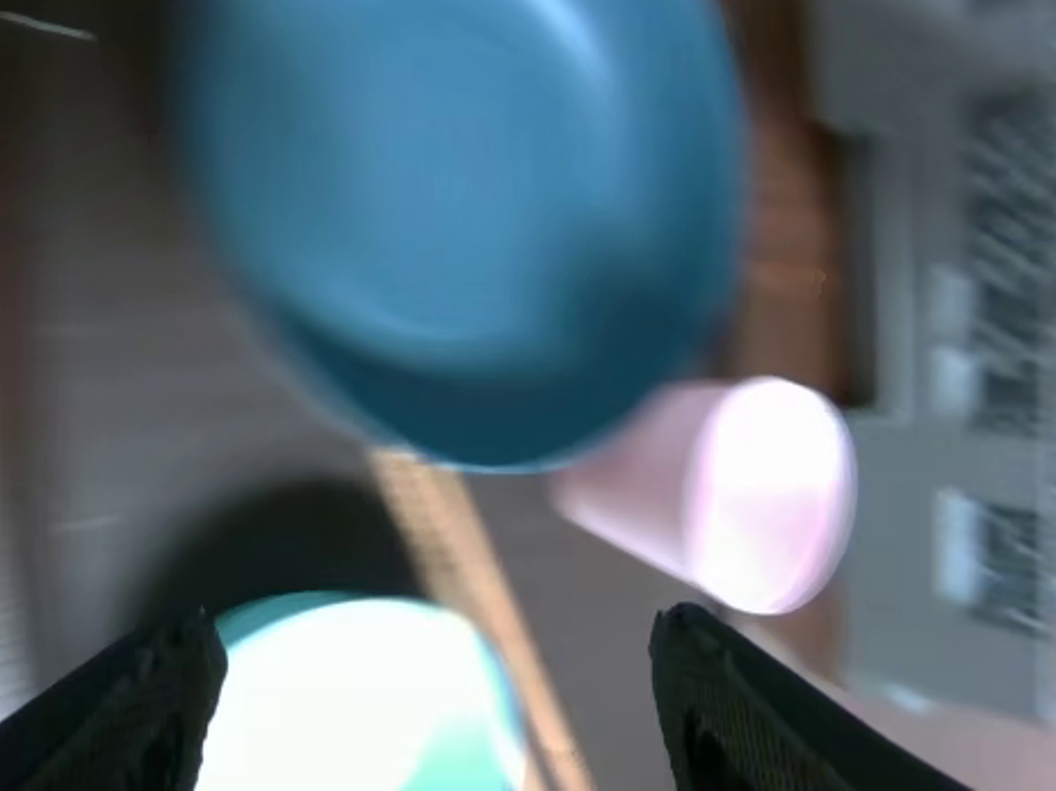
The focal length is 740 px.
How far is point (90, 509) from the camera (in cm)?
21.8
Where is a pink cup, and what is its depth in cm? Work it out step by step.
Position in the image: (717, 491)
Endpoints: (668, 571), (771, 378)
Size in the image = √((771 - 668)² + (571 - 378)²) = 219 px
Actual size ≈ 7.4 cm
Distance from the camera = focal length × actual size / size in the image = 740 × 7.4 / 219 = 25.0 cm
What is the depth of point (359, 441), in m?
0.26
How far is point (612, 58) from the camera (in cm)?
28.2
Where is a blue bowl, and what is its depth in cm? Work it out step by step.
Position in the image: (459, 137)
Endpoints: (206, 221), (735, 221)
Size in the image = 735 - 206 = 529 px
Actual size ≈ 19.1 cm
Distance from the camera = focal length × actual size / size in the image = 740 × 19.1 / 529 = 26.7 cm
